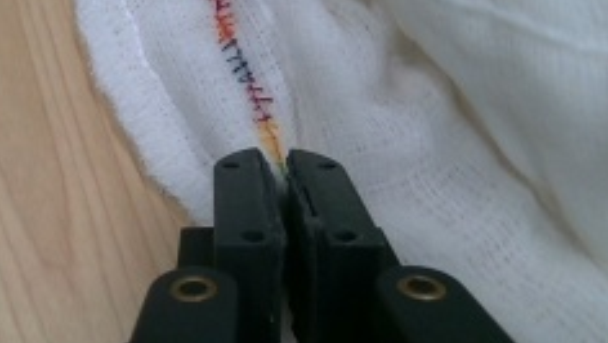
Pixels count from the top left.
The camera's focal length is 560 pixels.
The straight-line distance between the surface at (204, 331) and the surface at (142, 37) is seven centimetres.
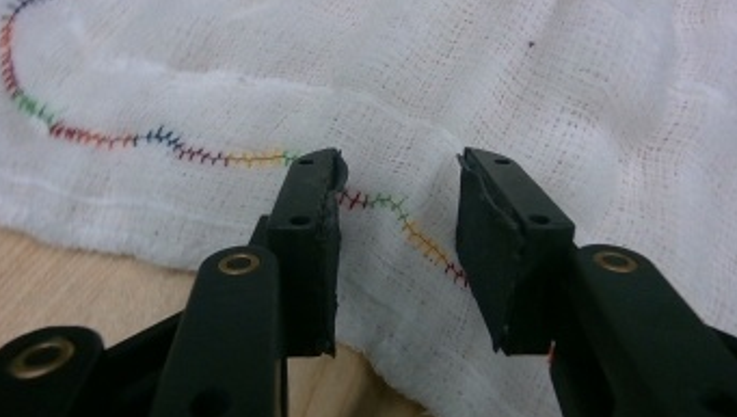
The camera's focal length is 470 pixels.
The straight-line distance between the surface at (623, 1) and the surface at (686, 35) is two centimetres.
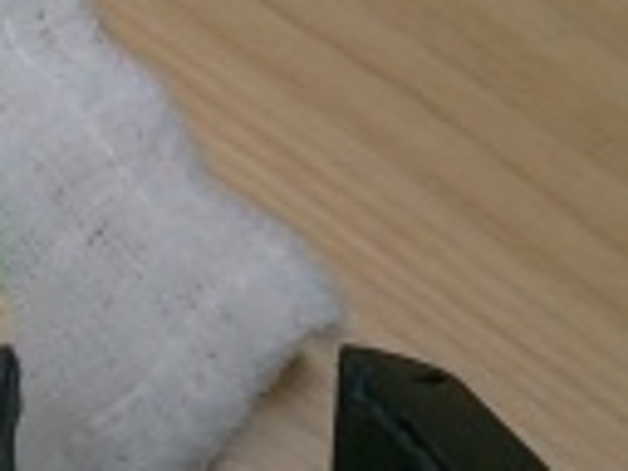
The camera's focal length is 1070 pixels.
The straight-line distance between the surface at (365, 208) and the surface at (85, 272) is five centimetres.
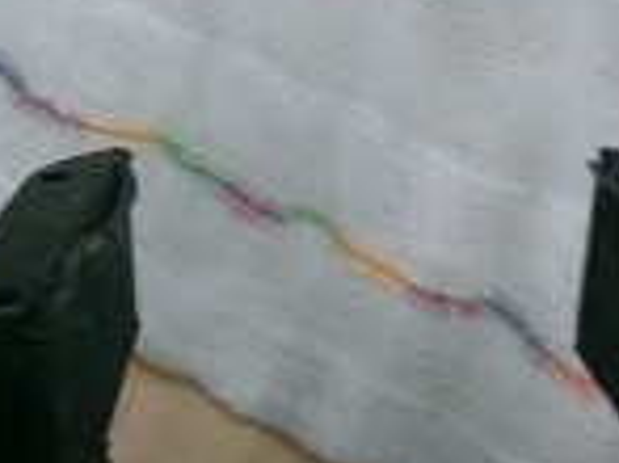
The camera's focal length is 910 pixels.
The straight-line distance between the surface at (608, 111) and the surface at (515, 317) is four centimetres.
